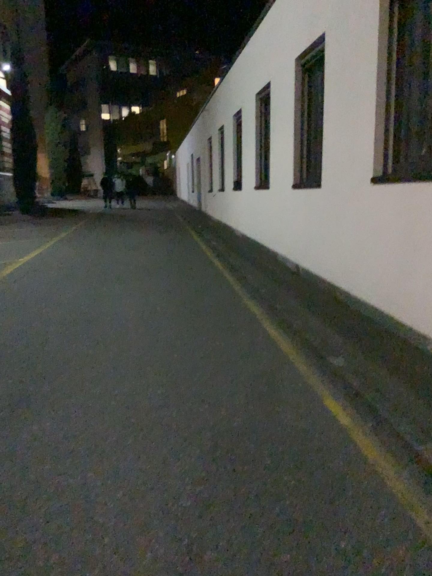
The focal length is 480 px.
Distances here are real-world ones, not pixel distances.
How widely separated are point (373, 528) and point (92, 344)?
8.98 ft

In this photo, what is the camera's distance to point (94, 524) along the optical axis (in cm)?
197

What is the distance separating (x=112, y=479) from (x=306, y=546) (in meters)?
0.93

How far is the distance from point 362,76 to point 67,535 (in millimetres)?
4322

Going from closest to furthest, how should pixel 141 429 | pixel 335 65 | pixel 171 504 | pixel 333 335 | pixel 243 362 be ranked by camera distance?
pixel 171 504, pixel 141 429, pixel 243 362, pixel 333 335, pixel 335 65

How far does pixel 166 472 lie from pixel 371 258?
2.95 meters

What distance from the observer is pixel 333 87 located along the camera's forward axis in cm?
499

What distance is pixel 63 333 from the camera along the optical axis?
14.3 feet

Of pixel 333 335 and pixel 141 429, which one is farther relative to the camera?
pixel 333 335

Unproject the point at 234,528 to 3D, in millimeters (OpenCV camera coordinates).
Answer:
(77, 1007, 1954)

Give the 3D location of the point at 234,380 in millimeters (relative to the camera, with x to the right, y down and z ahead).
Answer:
(136, 706, 3430)

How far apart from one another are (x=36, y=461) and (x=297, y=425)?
144cm

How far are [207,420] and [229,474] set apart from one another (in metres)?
0.54

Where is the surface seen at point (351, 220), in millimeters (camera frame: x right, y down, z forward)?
(1379, -621, 4863)

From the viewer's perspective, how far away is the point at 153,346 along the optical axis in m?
4.06

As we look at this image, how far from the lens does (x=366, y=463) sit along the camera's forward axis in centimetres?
247

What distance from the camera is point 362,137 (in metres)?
4.55

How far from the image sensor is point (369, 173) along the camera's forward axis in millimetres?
4527

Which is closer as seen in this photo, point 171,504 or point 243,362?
point 171,504

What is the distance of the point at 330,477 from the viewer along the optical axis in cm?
234

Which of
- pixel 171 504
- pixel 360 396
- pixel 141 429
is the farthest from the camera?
pixel 360 396

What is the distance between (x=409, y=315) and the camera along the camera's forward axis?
3.85 meters

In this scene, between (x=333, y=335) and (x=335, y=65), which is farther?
(x=335, y=65)
